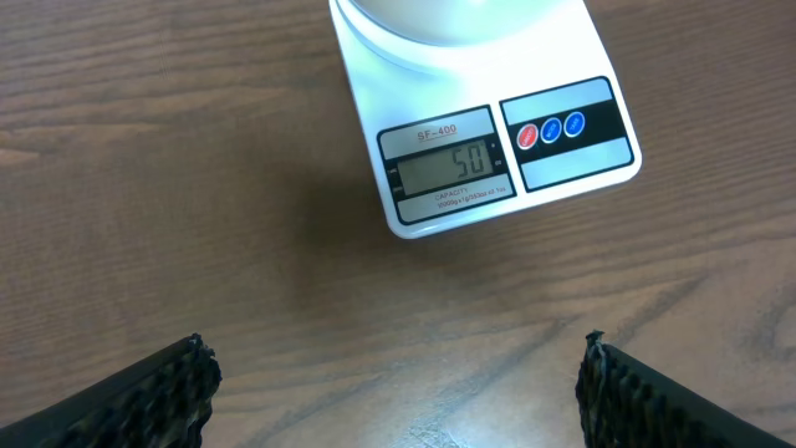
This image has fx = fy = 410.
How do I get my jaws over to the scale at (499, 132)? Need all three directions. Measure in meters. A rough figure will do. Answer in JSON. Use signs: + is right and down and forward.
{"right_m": 0.06, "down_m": -0.02, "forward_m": 0.16}
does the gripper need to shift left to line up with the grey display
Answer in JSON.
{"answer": false}
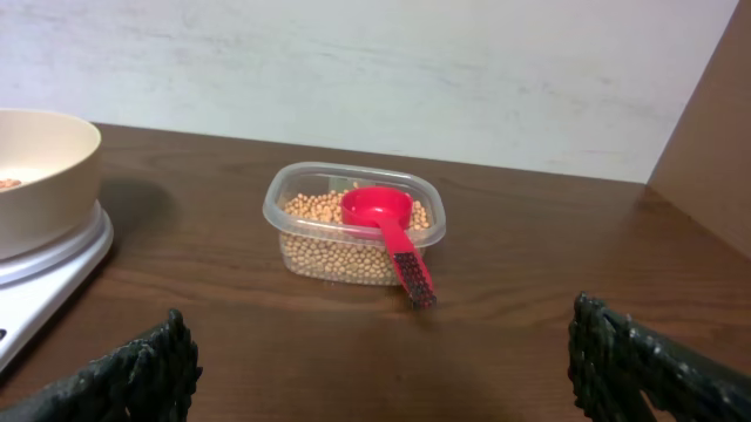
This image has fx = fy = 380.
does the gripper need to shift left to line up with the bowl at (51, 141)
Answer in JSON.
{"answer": true}
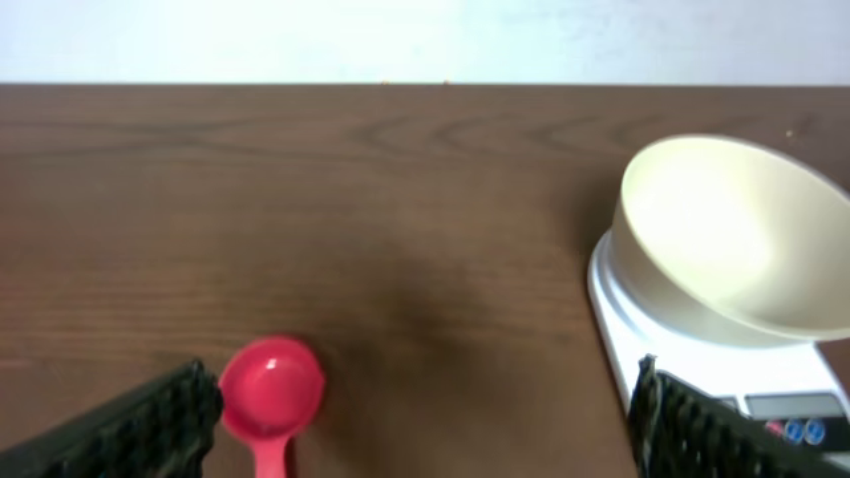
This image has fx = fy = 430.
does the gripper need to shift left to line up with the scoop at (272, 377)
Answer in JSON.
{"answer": true}
